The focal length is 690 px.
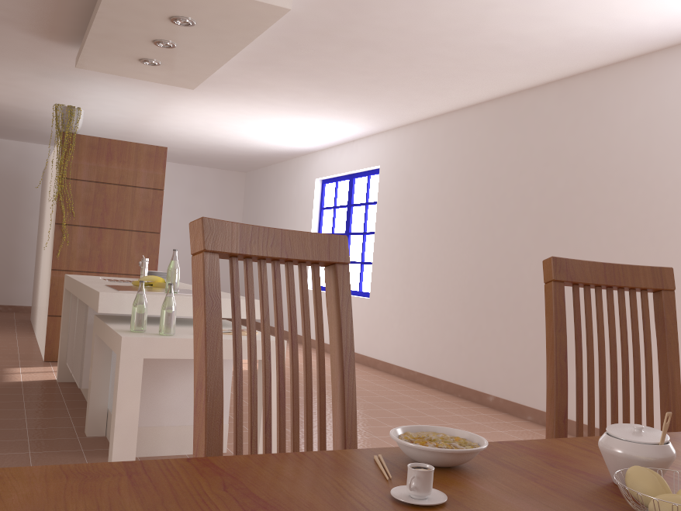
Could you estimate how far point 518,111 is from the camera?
540 cm

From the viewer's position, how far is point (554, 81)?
5041 mm

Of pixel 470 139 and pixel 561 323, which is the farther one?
pixel 470 139

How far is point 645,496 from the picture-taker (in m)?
0.78

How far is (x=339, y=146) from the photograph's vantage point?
836cm

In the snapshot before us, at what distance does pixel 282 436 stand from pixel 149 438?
2.46m

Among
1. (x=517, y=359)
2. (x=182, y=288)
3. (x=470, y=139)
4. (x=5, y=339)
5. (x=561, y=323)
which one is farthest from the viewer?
(x=5, y=339)

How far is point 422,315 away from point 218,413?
17.8 feet

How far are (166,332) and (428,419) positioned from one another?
92.7 inches

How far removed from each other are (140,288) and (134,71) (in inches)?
106

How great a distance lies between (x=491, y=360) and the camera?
214 inches

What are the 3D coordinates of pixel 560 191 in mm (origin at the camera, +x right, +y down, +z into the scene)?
(1575, -461, 4909)

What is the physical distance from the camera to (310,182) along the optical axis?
9.07 m

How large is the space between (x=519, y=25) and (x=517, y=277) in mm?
1971

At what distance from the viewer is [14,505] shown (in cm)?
68

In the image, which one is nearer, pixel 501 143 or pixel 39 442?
pixel 39 442

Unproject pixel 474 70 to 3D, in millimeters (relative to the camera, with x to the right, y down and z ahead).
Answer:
(961, -1331, 4942)

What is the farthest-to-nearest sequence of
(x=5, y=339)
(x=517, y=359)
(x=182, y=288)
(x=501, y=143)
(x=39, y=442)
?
(x=5, y=339), (x=501, y=143), (x=517, y=359), (x=182, y=288), (x=39, y=442)

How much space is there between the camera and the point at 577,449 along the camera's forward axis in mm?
1086

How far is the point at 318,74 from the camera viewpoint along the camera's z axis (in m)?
5.39

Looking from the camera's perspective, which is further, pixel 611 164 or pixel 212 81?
pixel 212 81

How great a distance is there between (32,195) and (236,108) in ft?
16.2

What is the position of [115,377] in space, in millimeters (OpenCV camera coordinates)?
(-956, 519, 2938)
